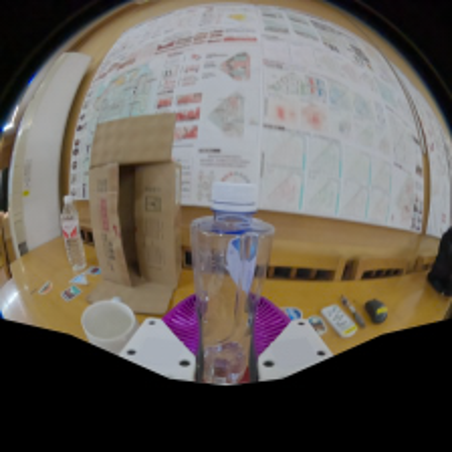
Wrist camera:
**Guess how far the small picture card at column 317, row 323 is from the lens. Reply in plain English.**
29.9 centimeters.

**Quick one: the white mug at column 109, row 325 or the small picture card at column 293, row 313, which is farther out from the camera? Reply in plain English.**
My answer is the small picture card.

